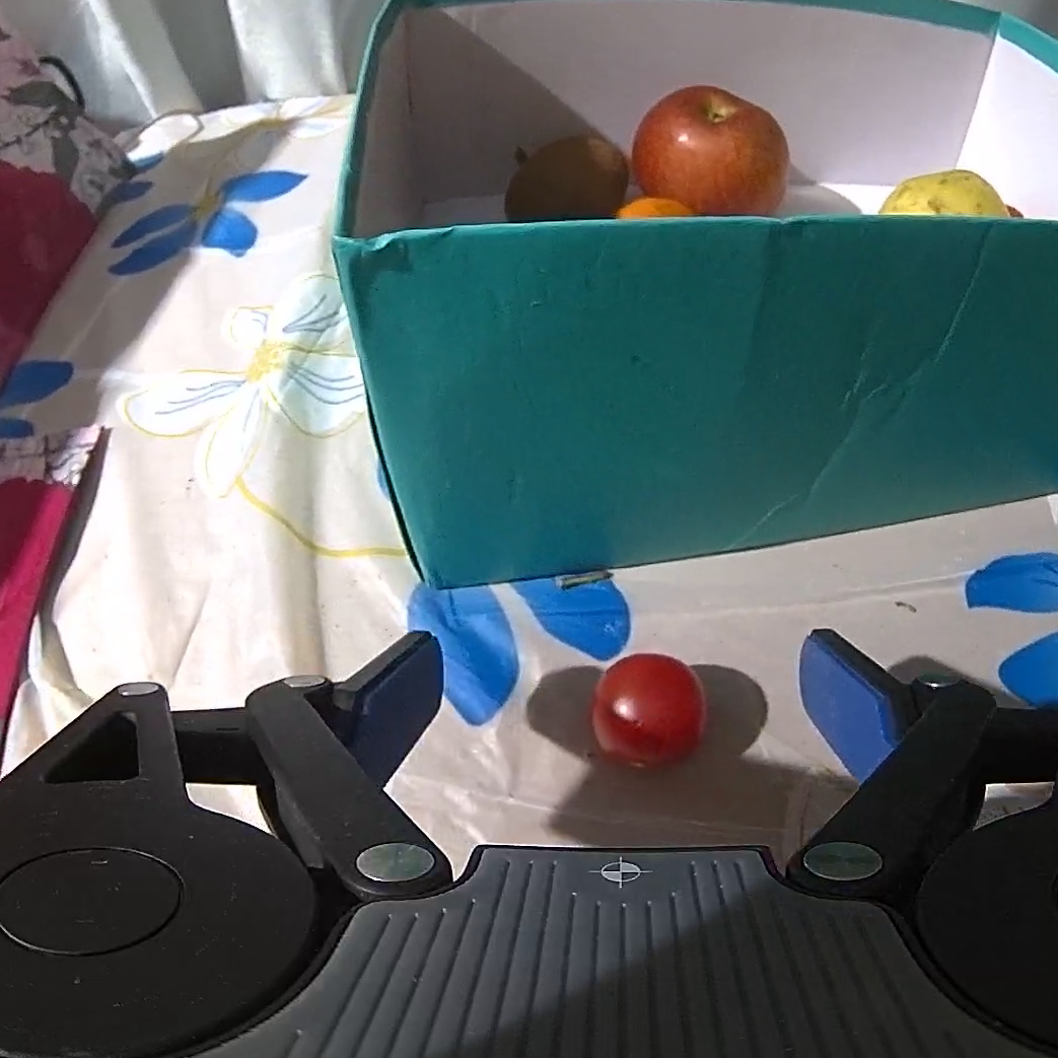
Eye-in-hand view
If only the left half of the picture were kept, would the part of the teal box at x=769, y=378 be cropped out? yes
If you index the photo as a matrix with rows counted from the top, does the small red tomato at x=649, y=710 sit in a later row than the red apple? yes
